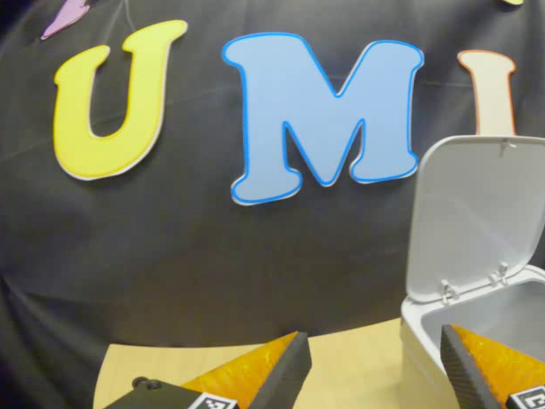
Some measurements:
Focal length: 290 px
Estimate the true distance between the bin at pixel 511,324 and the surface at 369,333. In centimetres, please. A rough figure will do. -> Approximately 39 cm.
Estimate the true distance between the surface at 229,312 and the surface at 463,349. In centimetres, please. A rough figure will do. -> Approximately 55 cm.
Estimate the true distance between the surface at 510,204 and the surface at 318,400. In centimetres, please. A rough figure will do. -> Approximately 52 cm.
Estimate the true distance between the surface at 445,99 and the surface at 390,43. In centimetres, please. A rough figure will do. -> Approximately 17 cm.
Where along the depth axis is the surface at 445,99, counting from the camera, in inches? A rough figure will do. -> I'd estimate 18 in.
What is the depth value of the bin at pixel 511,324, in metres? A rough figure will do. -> That's 0.24 m.
